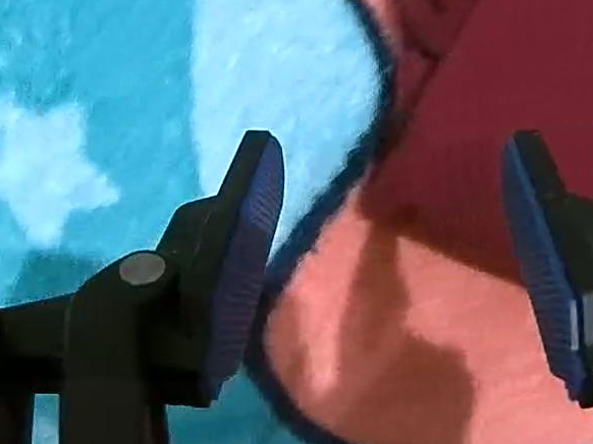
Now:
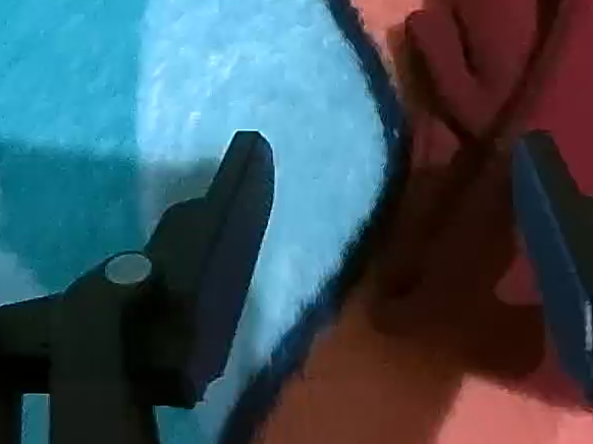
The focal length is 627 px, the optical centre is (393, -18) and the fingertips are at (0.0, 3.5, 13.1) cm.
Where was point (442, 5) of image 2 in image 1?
out of view
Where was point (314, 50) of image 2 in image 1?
[324, 9]
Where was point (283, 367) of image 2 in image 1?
[300, 246]
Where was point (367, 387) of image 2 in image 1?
[377, 270]
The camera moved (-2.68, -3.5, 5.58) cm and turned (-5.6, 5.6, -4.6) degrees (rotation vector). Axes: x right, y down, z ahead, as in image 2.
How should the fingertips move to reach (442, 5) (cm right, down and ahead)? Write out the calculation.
Match in image 1: out of view, so can't triangulate
Depth: about 18.6 cm
Right of the camera = (x - centre x) * depth / focal length = (442 - 393) * 18.6 / 627 = 1.5 cm
Down from the camera = (y - centre y) * depth / focal length = (5 - (-18)) * 18.6 / 627 = 0.7 cm
Offset = (right, down, depth) - fingertips = (1.5, 0.7, 18.6) - (0.0, 3.5, 13.1) = (1.5, -2.8, 5.5) cm
Between the fingers? no
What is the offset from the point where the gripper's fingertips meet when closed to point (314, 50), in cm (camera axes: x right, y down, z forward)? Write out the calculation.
Match in image 1: (324, 9)
Lens distortion: small
Corrected for the turn = (324, 9) rotated by (5.6, -5.6, 4.6) degrees = (262, -61)
Parallax in y = -61 - 50 = -111 px
Pixels from centre = -61 - (-18) = -43 px
Depth = (focal length * move down - pixels from centre * move ahead) / parallax = (627 * (-3.5) - (-43) * 5.58) / (-111) = (-2194.5 - (-239.94)) / (-111) = -1954.56 / (-111) = 17.6 cm
Right of the camera = (x - centre x) * depth / focal length = (314 - 393) * 17.6 / 627 = -2.2 cm
Down from the camera = (y - centre y) * depth / focal length = (50 - (-18)) * 17.6 / 627 = 1.9 cm
Offset = (right, down, depth) - fingertips = (-2.2, 1.9, 17.6) - (0.0, 3.5, 13.1) = (-2.2, -1.6, 4.5) cm
Between the fingers? no
